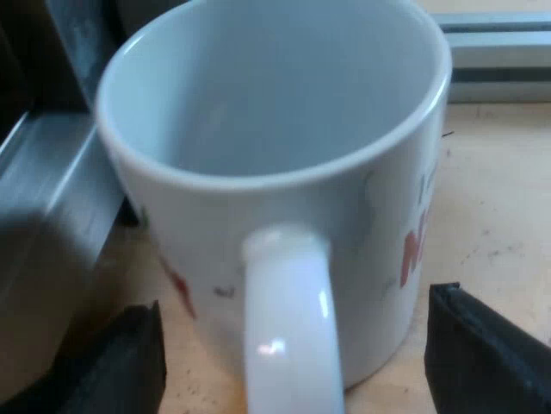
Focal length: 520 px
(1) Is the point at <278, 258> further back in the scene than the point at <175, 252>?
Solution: No
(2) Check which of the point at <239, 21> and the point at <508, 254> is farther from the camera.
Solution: The point at <508, 254>
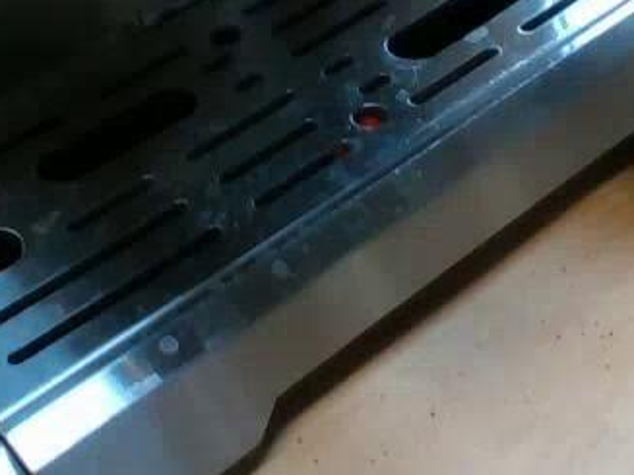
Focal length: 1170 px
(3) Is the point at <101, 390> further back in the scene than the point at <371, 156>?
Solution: No
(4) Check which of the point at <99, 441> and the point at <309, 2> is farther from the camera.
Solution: The point at <309, 2>
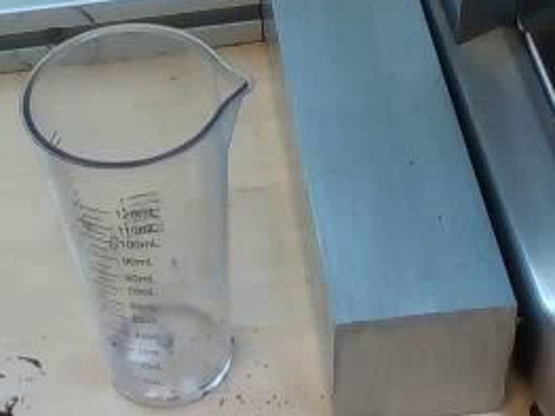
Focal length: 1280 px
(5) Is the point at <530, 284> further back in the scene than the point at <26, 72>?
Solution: No
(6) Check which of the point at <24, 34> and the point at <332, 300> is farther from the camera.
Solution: The point at <24, 34>
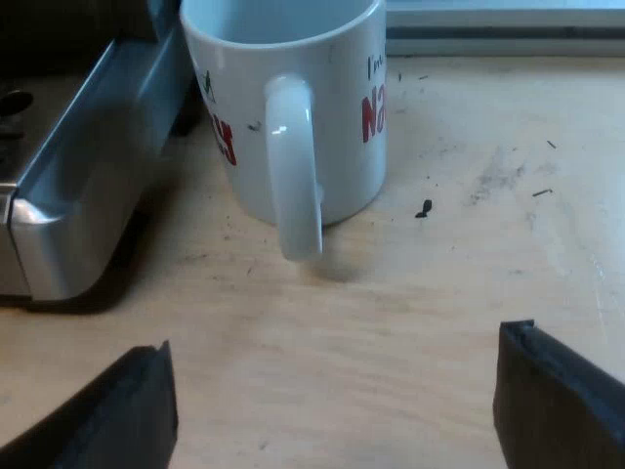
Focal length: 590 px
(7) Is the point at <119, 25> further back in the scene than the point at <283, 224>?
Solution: Yes
